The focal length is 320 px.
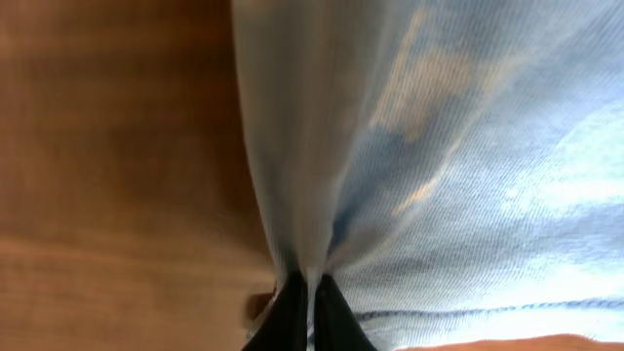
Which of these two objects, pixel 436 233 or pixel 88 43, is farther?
pixel 436 233

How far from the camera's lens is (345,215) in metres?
0.09

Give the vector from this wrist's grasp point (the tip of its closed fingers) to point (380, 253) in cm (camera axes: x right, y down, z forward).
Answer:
(2.0, -1.2, -0.5)

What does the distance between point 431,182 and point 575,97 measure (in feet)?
0.12

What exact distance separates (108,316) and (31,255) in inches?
1.22

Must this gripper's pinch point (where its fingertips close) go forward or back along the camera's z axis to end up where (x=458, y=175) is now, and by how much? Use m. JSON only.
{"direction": "back", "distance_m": 0.017}

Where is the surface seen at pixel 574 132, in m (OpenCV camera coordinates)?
(0.060, -0.010, 0.072)

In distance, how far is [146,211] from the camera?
86mm

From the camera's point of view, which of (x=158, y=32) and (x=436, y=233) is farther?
(x=436, y=233)

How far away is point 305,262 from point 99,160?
0.06 m

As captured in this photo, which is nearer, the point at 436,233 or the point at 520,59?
the point at 520,59

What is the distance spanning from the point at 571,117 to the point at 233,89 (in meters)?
0.08

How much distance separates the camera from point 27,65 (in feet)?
0.23

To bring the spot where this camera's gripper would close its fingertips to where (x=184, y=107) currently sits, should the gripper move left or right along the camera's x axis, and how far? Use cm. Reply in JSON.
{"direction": "left", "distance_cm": 2.8}

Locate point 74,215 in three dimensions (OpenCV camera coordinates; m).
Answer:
(-0.067, 0.011, 0.088)

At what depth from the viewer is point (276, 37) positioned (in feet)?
0.21

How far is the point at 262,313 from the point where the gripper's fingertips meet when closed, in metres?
0.02

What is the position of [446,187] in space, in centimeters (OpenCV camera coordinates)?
(3.3, 0.3, 7.9)

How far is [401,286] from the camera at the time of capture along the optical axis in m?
0.10

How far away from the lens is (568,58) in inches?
2.53

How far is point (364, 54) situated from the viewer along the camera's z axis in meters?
0.07

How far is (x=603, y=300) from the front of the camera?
96 millimetres

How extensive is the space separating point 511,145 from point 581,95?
0.054ft

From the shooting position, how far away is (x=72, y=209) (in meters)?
0.09
